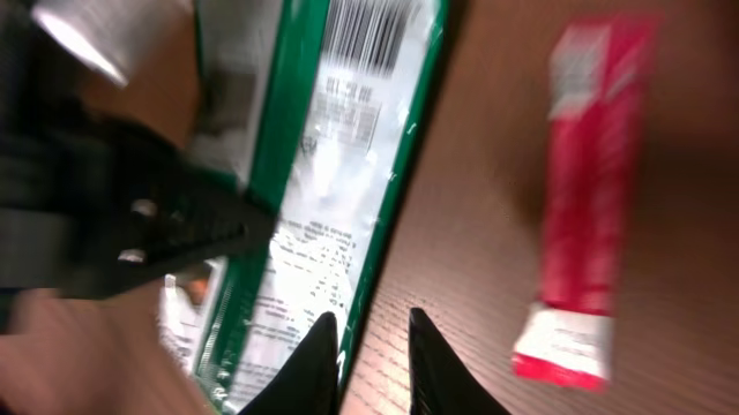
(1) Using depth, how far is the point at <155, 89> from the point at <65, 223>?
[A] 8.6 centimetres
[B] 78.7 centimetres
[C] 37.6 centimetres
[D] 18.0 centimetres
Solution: [D] 18.0 centimetres
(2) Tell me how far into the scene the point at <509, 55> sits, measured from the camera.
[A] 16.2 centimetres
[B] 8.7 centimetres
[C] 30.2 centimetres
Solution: [A] 16.2 centimetres
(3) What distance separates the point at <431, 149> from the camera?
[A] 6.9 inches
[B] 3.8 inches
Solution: [A] 6.9 inches
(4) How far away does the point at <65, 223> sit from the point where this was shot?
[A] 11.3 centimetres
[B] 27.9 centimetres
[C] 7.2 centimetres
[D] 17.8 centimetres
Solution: [A] 11.3 centimetres
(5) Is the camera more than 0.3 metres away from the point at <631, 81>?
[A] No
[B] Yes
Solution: [A] No
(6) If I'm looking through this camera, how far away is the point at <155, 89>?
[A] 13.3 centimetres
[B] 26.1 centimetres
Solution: [B] 26.1 centimetres
